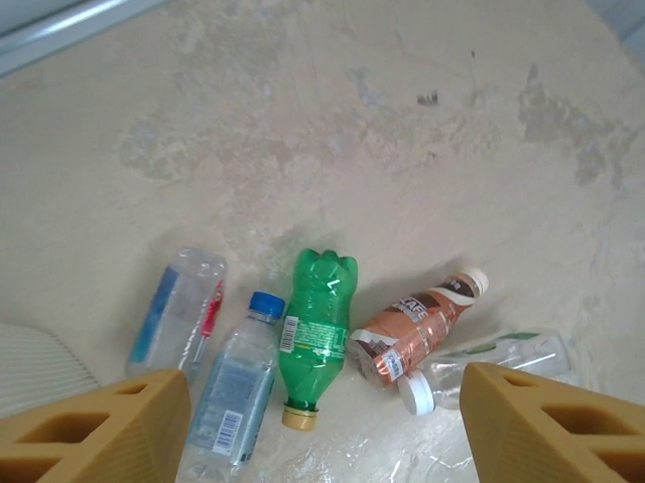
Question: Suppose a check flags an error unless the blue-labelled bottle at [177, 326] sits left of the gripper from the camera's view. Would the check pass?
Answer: Yes.

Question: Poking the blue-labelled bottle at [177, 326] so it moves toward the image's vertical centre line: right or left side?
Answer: Left.

